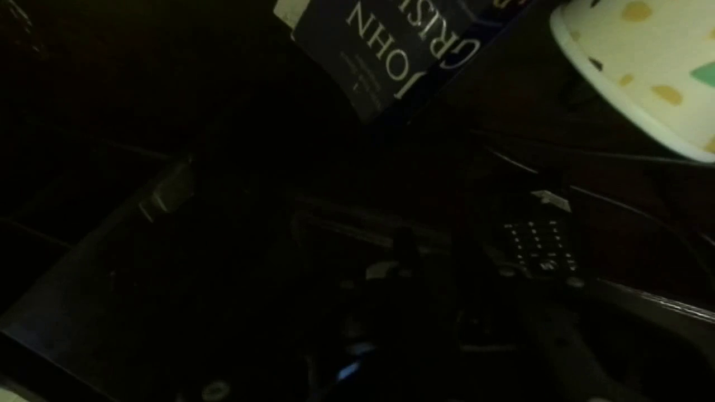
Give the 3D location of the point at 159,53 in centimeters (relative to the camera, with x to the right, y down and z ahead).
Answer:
(-17.5, -13.1, 35.9)

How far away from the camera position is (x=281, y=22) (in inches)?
11.06

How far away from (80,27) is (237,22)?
0.621 feet

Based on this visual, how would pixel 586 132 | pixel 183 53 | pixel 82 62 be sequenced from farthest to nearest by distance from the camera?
pixel 82 62 → pixel 183 53 → pixel 586 132

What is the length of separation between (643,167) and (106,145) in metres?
0.579

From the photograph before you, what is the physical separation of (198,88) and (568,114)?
30.4cm

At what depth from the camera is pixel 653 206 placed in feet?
0.875

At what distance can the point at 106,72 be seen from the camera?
0.415 m

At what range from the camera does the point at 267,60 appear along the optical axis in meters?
0.313

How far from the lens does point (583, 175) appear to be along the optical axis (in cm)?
27.1

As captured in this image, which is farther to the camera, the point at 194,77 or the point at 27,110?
the point at 27,110

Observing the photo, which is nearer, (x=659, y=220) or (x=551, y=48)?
(x=551, y=48)

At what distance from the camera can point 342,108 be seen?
1.041 ft

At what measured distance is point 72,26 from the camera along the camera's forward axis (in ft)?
1.258

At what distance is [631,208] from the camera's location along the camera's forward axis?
0.892 feet

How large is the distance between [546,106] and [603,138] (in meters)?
0.039

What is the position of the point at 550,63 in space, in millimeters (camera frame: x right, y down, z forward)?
(106, -78, 228)

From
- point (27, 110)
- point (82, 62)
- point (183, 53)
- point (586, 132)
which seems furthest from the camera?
point (27, 110)

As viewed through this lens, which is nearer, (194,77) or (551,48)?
(551,48)

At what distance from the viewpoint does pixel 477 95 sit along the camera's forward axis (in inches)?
10.26

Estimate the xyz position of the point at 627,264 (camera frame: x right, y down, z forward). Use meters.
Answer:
(0.204, 0.047, 0.313)

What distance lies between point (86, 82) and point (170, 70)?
147 mm

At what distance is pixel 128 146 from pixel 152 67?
0.172 metres
